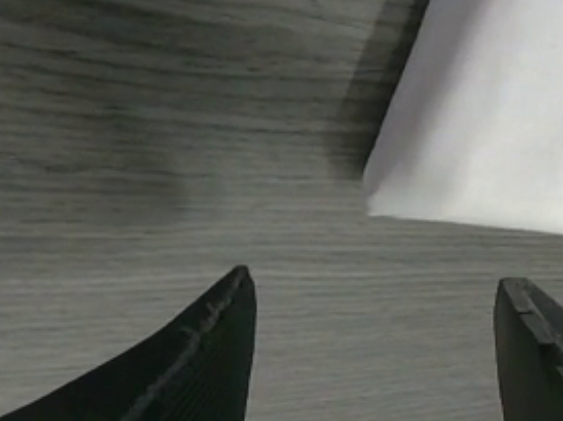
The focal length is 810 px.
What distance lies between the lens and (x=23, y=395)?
0.174 meters

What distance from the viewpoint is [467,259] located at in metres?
0.203

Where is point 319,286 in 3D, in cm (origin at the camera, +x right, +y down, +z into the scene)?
(0.9, 1.7, 18.8)

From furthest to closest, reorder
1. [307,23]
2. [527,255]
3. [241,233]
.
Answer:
[527,255] → [241,233] → [307,23]

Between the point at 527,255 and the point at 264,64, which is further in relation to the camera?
the point at 527,255

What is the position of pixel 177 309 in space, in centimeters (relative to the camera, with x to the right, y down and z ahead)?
(-2.1, 2.1, 17.7)

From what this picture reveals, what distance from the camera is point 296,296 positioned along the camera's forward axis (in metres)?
0.187

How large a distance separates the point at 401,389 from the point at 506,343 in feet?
0.324

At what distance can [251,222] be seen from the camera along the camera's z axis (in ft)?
0.561

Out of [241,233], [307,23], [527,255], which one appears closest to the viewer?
[307,23]

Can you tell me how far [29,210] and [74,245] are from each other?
0.012 meters

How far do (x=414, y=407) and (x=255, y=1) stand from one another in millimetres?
131

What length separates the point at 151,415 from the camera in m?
0.085

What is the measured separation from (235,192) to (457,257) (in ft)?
0.217

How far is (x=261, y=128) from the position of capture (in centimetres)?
16.0

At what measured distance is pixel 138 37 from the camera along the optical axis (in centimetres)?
14.1

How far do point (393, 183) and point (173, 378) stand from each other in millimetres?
80

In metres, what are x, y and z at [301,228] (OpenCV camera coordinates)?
(0.005, 0.004, 0.177)

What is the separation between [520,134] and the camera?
0.170m

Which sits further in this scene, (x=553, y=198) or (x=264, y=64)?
(x=553, y=198)

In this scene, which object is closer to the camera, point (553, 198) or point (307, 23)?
point (307, 23)

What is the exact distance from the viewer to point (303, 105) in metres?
0.160

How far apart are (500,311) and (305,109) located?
5.6 centimetres
